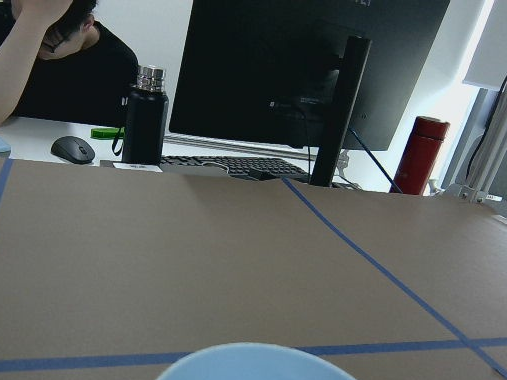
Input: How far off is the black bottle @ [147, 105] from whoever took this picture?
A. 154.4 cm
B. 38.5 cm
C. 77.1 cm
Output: C
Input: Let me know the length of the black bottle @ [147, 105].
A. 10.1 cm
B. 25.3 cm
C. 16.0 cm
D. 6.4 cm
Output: C
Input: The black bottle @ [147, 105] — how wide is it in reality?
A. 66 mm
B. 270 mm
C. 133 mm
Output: A
